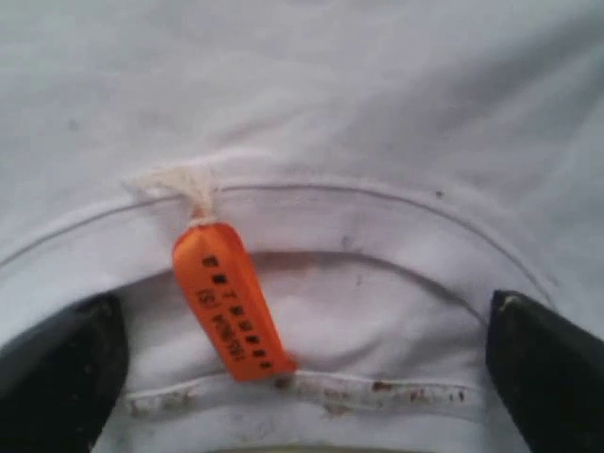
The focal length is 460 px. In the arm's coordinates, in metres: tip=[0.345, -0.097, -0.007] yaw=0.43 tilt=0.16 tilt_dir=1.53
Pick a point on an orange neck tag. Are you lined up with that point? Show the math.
Orange neck tag: at (214, 273)
Going straight down, the gripper lands at: (305, 322)
Offset right in the image ≈ -0.021 m
Offset up in the image ≈ 0.022 m
Image right, in the arm's axes = (cos(yaw), sin(yaw)) = (cos(0.43), sin(0.43)) = (0.909, 0.417)
Image up, in the arm's axes = (-sin(yaw), cos(yaw)) = (-0.417, 0.909)
Move = offset right · image right + offset up · image up = -0.021 · (0.909, 0.417) + 0.022 · (-0.417, 0.909) = (-0.028, 0.011) m
New position = tip + move = (0.345, -0.097) + (-0.028, 0.011) = (0.317, -0.086) m
Length of the move = √((-0.028)² + 0.011²) = 0.030 m
Lined up (within 0.02 m)? 0.030 ≥ 0.02, so no
